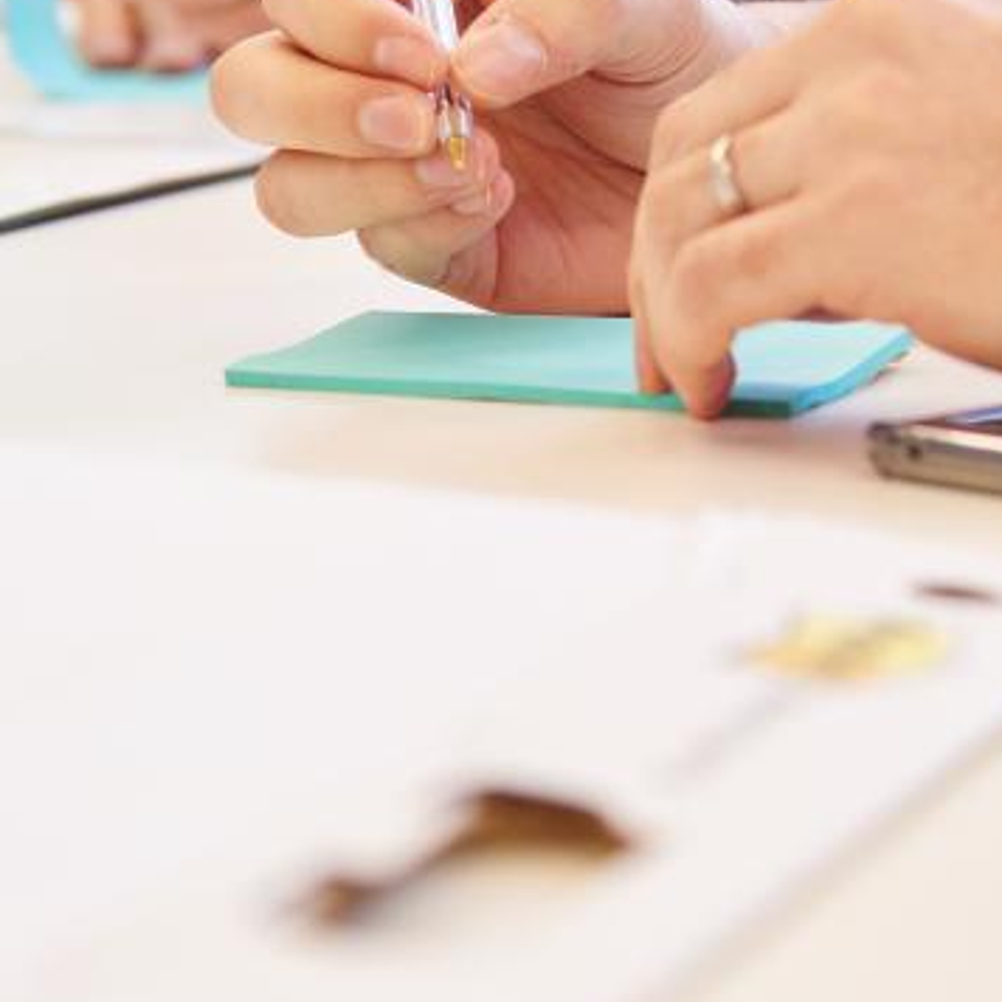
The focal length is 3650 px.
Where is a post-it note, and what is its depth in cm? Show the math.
Location: (564, 358)
Edges: (237, 364), (896, 358)
Size in the image = sqrt((896 - 237)**2 + (364 - 358)**2) = 659 px
True size ~ 13.1 cm
Depth = focal length * true size / size in the image = 3650 * 13.1 / 659 = 72.6 cm
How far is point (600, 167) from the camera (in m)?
0.797
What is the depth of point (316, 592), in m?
0.582
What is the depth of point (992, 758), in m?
0.540
